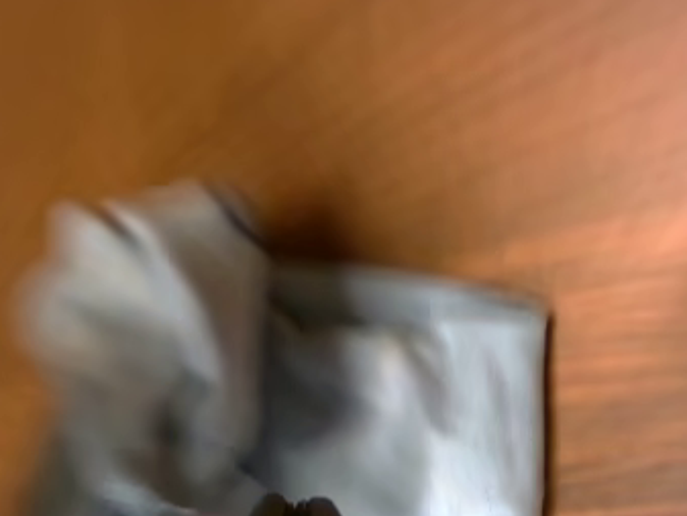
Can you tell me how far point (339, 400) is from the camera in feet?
0.865

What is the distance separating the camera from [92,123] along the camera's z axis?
364 mm

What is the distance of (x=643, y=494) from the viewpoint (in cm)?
21.3

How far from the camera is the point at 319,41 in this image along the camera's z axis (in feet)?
0.880

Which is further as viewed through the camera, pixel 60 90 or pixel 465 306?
pixel 60 90

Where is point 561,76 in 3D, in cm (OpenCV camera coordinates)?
(6.8, -5.7, 21.5)

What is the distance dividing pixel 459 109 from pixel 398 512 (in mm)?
156

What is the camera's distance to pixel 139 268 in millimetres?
241

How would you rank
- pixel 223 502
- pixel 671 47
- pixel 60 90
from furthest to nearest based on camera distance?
pixel 60 90, pixel 223 502, pixel 671 47

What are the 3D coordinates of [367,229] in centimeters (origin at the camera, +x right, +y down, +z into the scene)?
(0.9, -1.1, 26.3)

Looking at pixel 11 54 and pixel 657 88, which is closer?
pixel 657 88

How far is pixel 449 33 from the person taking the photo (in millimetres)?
235

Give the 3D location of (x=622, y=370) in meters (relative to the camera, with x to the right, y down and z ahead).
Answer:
(0.087, 0.035, 0.213)

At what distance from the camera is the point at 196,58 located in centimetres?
31.0

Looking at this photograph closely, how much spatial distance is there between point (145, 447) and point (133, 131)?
0.170m

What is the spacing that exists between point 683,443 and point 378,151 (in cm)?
14.2

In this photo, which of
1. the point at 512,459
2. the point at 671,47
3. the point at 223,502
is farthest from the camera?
the point at 223,502

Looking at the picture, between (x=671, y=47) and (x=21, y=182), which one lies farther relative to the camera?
(x=21, y=182)

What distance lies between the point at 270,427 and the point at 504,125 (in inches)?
5.89

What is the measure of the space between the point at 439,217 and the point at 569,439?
8.8 centimetres

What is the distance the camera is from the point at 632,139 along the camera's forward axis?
8.07 inches

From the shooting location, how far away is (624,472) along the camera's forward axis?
0.706ft

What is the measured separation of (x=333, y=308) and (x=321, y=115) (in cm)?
7.9
